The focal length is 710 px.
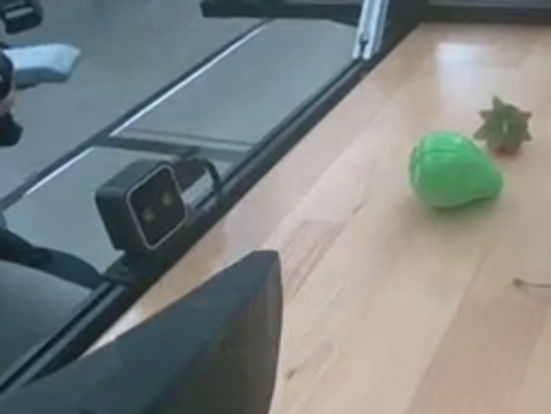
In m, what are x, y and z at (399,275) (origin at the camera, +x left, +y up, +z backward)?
(-0.074, -0.040, -0.412)

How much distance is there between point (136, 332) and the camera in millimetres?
79

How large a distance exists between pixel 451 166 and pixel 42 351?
26.2cm

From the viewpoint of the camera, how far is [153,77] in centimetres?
322.9

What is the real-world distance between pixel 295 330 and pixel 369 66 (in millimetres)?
369

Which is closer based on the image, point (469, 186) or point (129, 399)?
point (129, 399)

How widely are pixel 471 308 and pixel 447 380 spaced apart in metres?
0.053

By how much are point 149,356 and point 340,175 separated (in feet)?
1.497

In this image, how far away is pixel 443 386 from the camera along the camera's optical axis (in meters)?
0.335

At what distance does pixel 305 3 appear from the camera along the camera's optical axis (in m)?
0.840

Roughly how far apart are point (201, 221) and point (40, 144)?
2.477m

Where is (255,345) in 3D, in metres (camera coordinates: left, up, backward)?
(0.002, -0.017, -0.090)

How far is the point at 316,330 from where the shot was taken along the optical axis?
1.273 feet

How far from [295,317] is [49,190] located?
2230 mm

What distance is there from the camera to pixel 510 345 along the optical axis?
0.346 meters

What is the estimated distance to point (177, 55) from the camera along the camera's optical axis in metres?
3.398

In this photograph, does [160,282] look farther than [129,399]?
Yes

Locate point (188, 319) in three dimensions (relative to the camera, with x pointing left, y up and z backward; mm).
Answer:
(9, -13, -83)

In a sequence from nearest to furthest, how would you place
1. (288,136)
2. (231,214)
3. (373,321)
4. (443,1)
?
1. (373,321)
2. (231,214)
3. (288,136)
4. (443,1)

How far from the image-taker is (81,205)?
2.354 m

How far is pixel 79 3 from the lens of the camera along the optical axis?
4.523 meters

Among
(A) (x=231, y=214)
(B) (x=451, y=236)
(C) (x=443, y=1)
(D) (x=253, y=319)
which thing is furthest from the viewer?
(C) (x=443, y=1)

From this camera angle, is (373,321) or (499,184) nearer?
(373,321)
